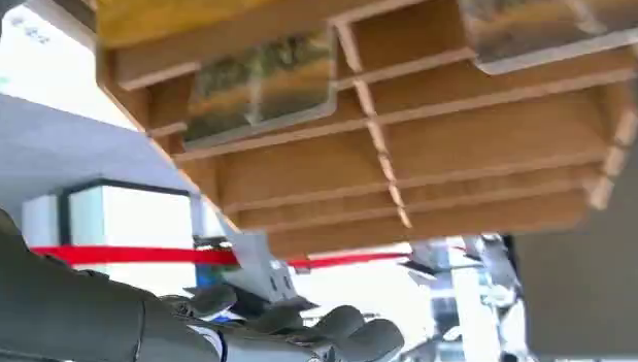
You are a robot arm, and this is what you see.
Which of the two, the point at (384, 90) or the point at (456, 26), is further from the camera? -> the point at (384, 90)
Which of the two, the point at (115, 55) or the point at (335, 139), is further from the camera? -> the point at (335, 139)
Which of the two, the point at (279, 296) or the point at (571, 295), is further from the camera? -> the point at (279, 296)
